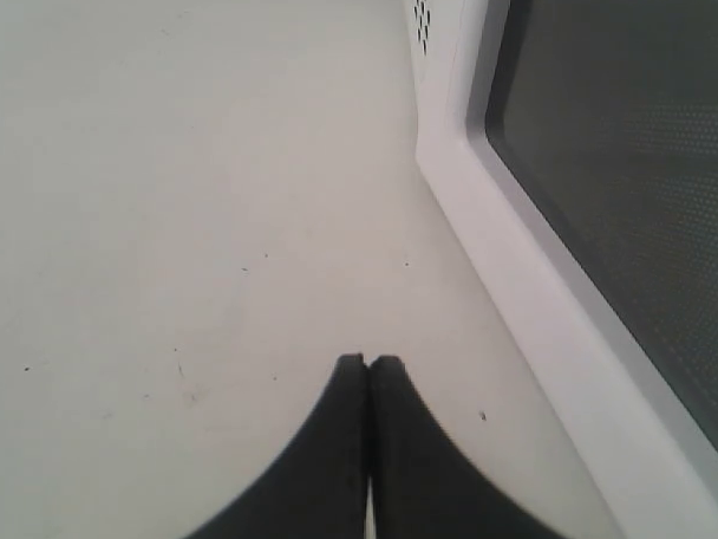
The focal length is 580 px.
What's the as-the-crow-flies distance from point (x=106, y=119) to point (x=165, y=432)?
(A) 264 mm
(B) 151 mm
(A) 264 mm
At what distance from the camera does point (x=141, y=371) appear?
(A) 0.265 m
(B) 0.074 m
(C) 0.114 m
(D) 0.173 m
(A) 0.265 m
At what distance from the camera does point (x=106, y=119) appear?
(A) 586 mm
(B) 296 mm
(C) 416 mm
(C) 416 mm
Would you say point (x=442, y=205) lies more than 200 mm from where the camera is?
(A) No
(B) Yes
(B) Yes
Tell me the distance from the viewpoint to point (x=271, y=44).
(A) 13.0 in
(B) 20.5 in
(B) 20.5 in
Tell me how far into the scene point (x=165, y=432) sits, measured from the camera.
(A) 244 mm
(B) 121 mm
(A) 244 mm
